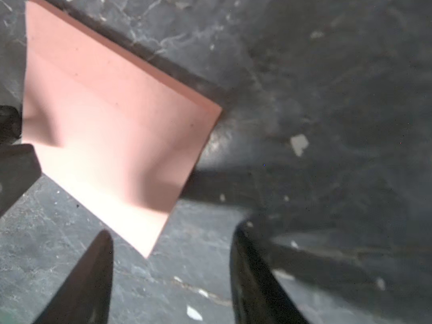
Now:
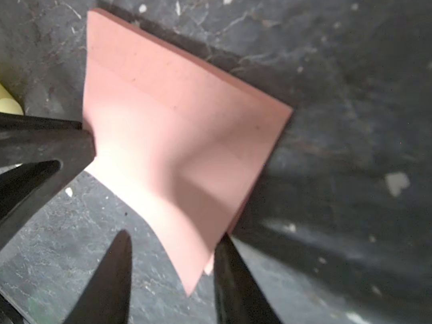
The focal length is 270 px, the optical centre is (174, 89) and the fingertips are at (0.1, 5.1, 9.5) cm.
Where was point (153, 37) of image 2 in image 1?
[83, 25]
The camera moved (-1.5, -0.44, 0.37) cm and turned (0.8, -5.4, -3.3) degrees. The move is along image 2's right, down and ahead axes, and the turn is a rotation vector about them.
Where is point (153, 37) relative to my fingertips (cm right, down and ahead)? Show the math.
Match in image 1: (83, 25)
Lens distortion: small
Without the rotation = (83, 25) rotated by (-0.8, 5.4, 3.3) degrees = (114, 26)
Disparity in x = 114 − 153 = -39 px
Pixels from centre = 114 − 174 = -60 px
Depth = (focal length × move right − pixels from centre × move ahead) ÷ disparity = (270 × (-1.5) − (-60) × 0.37) ÷ (-39) = (-405 − (-22.2)) ÷ (-39) = -382.8 ÷ (-39) = 9.8 cm
Right of the camera = (x − centre x) × depth ÷ focal length = (153 − 174) × 9.8 ÷ 270 = -0.8 cm
Down from the camera = (y − centre y) × depth ÷ focal length = (37 − 89) × 9.8 ÷ 270 = -1.9 cm
Offset = (right, down, depth) − fingertips = (-0.8, -1.9, 9.8) − (0.1, 5.1, 9.5) = (-0.9, -7.0, 0.3) cm
Between the fingers? no
